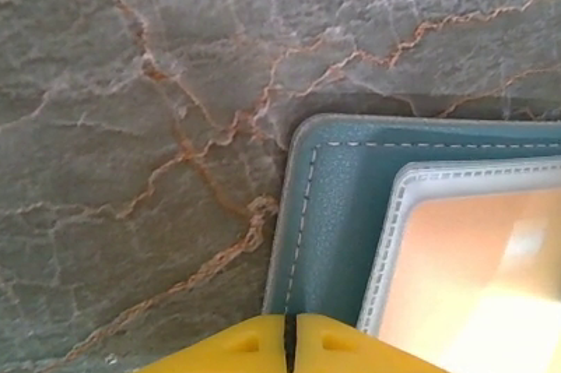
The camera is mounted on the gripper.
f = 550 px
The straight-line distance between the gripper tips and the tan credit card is 39 mm.
